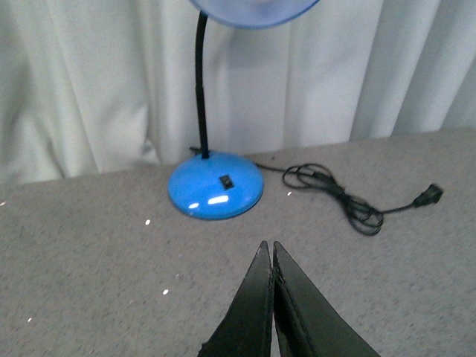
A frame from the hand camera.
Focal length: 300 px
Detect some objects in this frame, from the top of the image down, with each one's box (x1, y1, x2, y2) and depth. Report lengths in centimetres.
white curtain: [0, 0, 476, 184], 37.4 cm
blue desk lamp: [168, 0, 318, 219], 40.6 cm

